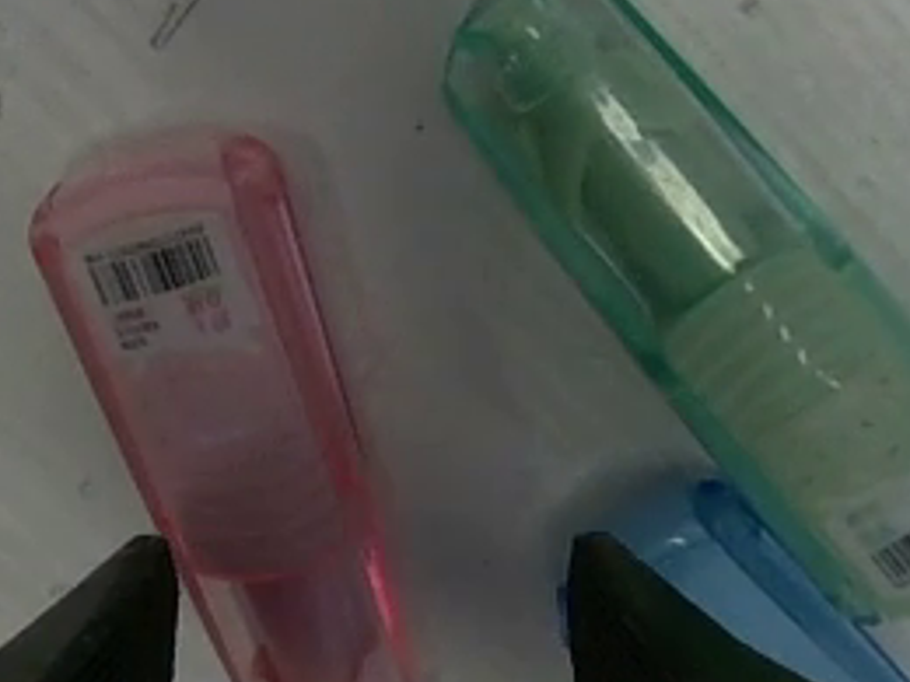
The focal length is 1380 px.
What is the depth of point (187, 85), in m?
0.144
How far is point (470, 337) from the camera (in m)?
0.155
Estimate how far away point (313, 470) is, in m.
0.151
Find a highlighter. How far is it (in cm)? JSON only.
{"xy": [166, 246], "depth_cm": 13.9}
